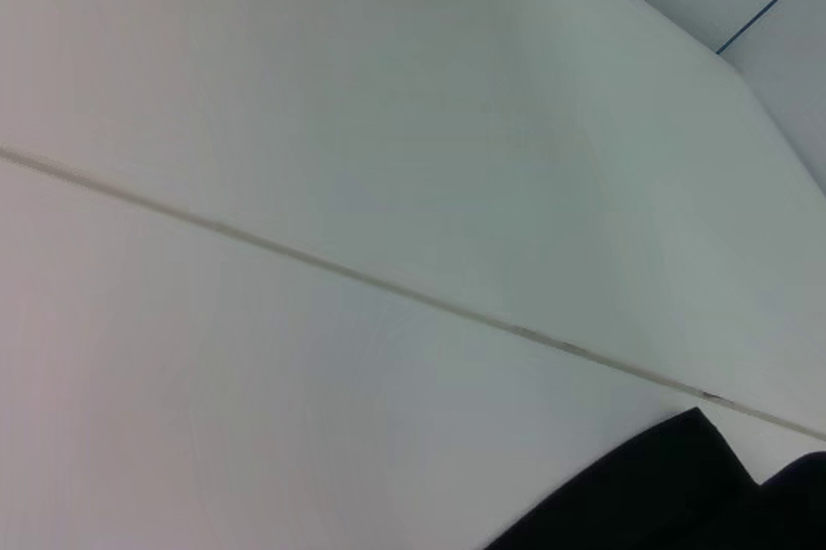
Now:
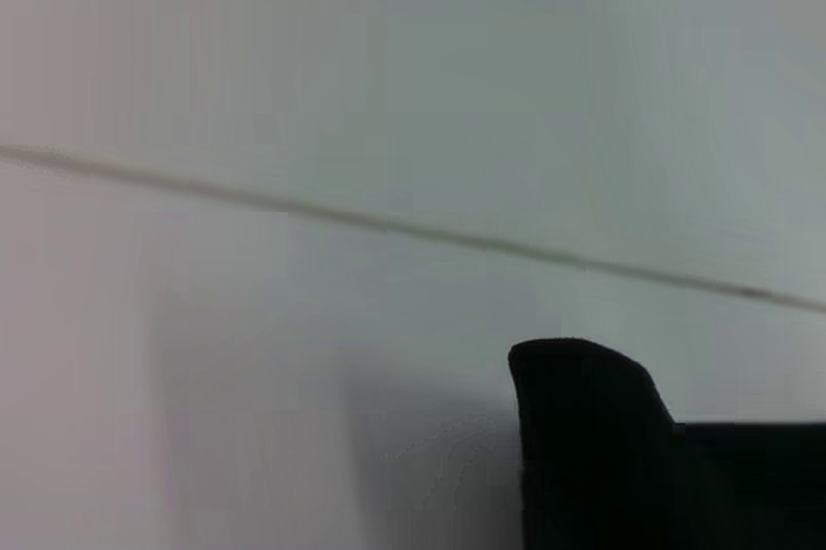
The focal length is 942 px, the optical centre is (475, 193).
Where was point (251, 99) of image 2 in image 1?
[350, 195]
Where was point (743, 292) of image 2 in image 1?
[701, 393]
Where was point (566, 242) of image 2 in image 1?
[574, 336]
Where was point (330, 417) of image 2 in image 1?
[429, 448]
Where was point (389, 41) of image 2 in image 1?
[437, 159]
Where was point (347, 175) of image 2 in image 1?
[420, 263]
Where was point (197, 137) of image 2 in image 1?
[318, 219]
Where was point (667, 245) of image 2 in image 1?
[645, 348]
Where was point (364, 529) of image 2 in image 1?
[460, 535]
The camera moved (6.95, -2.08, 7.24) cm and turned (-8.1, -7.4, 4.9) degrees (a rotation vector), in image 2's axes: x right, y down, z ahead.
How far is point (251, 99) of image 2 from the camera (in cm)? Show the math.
Same point in image 1: (350, 195)
Lens distortion: small
Without the rotation = (350, 195) rotated by (8.1, 7.4, -4.9) degrees = (467, 67)
Disparity in x = 467 - 251 = 216 px
Pixels from centre = 467 - 475 = -8 px
Depth = (focal length · move right - pixels from centre · move ahead) / disparity = (942 · 6.95 - (-8) · 7.24) / 216 = (6546.9 - (-57.92)) / 216 = 6604.82 / 216 = 30.6 cm
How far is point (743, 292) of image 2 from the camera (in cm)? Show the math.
Same point in image 1: (701, 393)
Lens distortion: small
Without the rotation = (701, 393) rotated by (8.1, 7.4, -4.9) degrees = (840, 237)
Disparity in x = 840 - 743 = 97 px
Pixels from centre = 840 - 475 = 365 px
Depth = (focal length · move right - pixels from centre · move ahead) / disparity = (942 · 6.95 - 365 · 7.24) / 97 = (6546.9 - 2642.6) / 97 = 3904.3 / 97 = 40.3 cm
